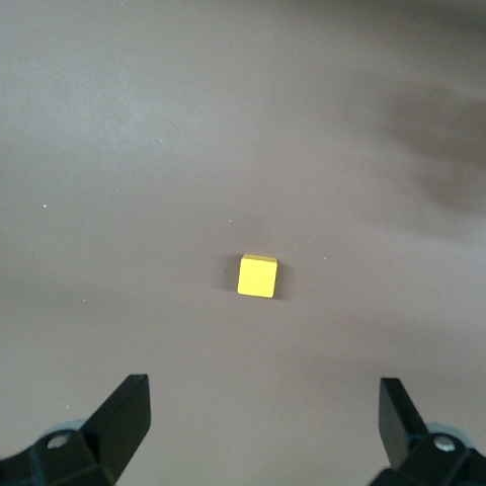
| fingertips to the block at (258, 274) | 0.38 m |
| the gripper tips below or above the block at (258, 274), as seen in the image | below |
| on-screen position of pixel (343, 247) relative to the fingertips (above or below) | above |
